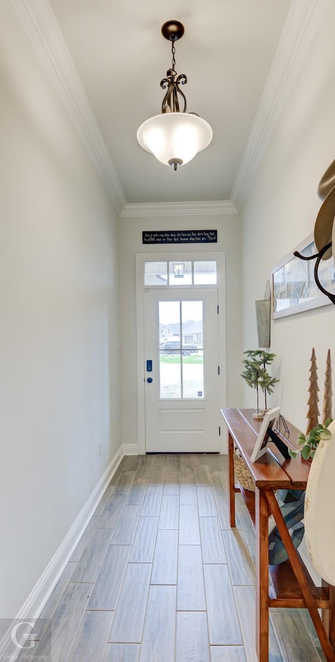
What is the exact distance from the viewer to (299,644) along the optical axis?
1431mm

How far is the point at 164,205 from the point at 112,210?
1.96ft

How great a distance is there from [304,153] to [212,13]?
2.51 ft

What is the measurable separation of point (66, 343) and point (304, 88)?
185 cm

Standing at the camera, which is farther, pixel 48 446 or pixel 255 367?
pixel 255 367

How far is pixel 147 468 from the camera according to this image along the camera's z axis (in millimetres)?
3455

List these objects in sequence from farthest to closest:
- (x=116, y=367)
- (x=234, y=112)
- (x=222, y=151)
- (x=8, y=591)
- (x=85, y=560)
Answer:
(x=116, y=367), (x=222, y=151), (x=234, y=112), (x=85, y=560), (x=8, y=591)

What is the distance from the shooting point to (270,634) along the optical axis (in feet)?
4.89

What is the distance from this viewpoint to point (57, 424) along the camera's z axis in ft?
6.34

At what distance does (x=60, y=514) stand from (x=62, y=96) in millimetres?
2363

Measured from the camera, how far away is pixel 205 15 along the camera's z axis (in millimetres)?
1646

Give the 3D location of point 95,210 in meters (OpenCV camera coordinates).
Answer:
(-0.59, -0.99, 2.88)

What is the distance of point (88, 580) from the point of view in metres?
1.84

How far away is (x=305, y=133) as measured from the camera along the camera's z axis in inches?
69.5

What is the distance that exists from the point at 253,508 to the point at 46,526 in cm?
108

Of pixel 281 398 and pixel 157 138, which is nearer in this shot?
pixel 157 138

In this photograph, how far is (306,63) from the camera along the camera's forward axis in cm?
174

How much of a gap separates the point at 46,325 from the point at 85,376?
769 millimetres

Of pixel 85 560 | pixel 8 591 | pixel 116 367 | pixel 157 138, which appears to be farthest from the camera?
pixel 116 367

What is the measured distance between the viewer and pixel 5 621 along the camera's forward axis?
133cm

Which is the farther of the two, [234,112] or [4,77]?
[234,112]

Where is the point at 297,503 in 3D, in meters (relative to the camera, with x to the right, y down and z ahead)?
(0.57, 0.75, 1.54)

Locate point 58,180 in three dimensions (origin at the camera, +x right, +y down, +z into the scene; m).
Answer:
(-0.62, -0.86, 2.02)
